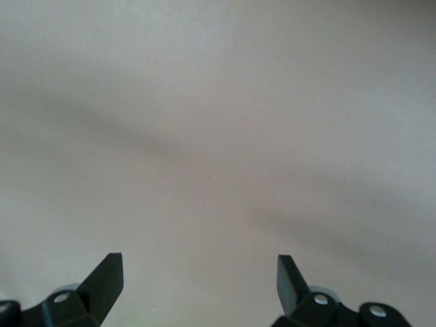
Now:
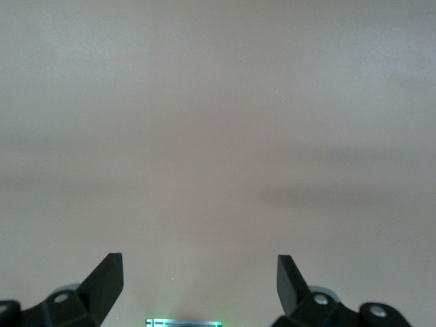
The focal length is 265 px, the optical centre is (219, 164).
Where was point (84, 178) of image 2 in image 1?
[100, 176]
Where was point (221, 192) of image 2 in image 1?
[239, 247]
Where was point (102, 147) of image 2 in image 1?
[130, 152]
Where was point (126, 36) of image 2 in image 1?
[199, 44]
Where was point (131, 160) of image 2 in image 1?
[155, 177]
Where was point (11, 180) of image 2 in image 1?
[28, 149]
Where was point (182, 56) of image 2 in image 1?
[254, 88]
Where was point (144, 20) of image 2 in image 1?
[227, 33]
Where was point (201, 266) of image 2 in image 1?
[187, 312]
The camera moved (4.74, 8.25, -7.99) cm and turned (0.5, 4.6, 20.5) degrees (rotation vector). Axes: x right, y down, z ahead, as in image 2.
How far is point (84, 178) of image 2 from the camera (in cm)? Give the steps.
Match in image 1: (100, 176)
Lens distortion: small
With the camera's turn undone = (100, 176) rotated by (-0.5, -4.6, -20.5) degrees = (87, 225)
Shift in y = 225 − 178 = 47 px
Pixels from centre = 225 − 164 = 61 px
Depth = (focal length × move down − pixels from centre × move ahead) ÷ shift = (265 × 8.25 − 61 × (-7.99)) ÷ 47 = (2186.25 − (-487.39)) ÷ 47 = 2673.64 ÷ 47 = 56.9 cm
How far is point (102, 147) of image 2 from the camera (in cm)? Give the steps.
Match in image 1: (130, 152)
Lens distortion: small
With the camera's turn undone = (130, 152) rotated by (-0.5, -4.6, -20.5) degrees = (108, 191)
Shift in y = 191 − 147 = 44 px
Pixels from centre = 191 − 164 = 27 px
Depth = (focal length × move down − pixels from centre × move ahead) ÷ shift = (265 × 8.25 − 27 × (-7.99)) ÷ 44 = (2186.25 − (-215.73)) ÷ 44 = 2401.98 ÷ 44 = 54.6 cm
